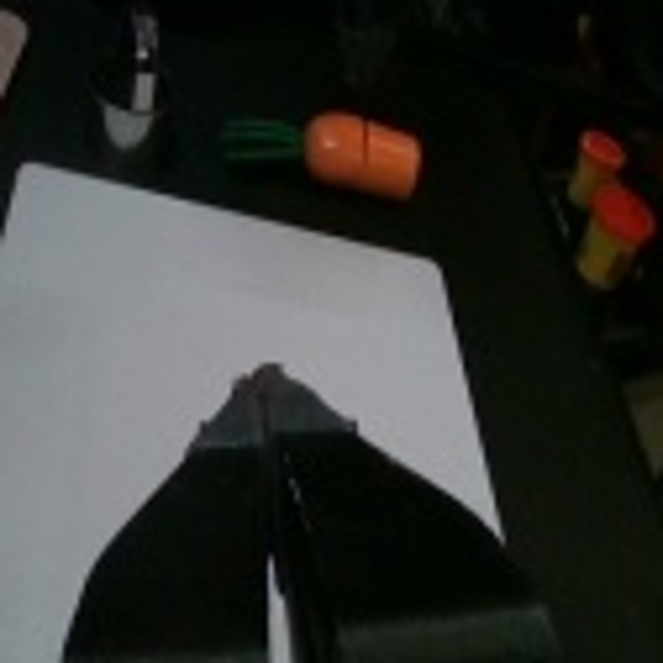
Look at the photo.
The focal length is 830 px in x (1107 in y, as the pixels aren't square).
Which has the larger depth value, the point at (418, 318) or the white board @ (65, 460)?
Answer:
The point at (418, 318)
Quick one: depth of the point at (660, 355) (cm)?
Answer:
About 92.0 cm
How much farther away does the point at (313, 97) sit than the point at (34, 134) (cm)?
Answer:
About 12.1 cm
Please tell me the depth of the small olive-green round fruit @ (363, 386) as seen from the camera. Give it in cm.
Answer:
Not in the image
